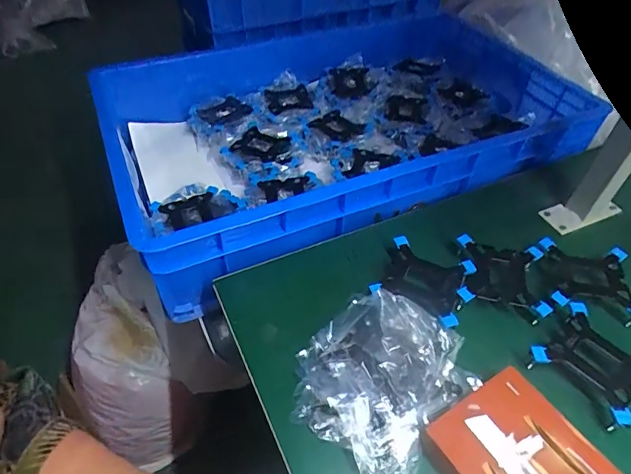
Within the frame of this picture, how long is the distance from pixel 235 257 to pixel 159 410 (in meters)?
0.583

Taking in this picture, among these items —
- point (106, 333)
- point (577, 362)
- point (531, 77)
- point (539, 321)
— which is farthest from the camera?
point (106, 333)

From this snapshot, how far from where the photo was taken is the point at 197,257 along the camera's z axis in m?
0.465

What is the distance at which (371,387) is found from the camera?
14.79 inches

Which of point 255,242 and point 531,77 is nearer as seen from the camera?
point 255,242

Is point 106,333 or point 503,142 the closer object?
point 503,142

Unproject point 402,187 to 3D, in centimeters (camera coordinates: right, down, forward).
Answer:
(10.3, -5.9, 53.5)

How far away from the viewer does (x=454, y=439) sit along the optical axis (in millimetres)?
345

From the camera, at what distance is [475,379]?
0.396 m

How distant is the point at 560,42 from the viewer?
723mm

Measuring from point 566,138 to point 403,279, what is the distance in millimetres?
338

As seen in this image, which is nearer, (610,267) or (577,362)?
(577,362)

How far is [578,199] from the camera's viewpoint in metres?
0.535

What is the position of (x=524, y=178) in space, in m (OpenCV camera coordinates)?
(0.269, -0.075, 0.583)

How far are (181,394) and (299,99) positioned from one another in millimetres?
618

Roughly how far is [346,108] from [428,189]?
0.239 metres

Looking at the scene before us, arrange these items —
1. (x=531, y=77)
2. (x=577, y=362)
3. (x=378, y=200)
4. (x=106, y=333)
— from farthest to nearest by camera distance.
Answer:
1. (x=106, y=333)
2. (x=531, y=77)
3. (x=378, y=200)
4. (x=577, y=362)

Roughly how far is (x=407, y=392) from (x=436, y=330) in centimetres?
7.0

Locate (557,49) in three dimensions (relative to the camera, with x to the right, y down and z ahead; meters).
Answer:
(0.391, -0.302, 0.730)

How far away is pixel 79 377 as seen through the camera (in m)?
0.915

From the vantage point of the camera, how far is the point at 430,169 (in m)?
0.533

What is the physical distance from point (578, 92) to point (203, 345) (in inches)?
29.40

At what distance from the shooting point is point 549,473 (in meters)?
0.333
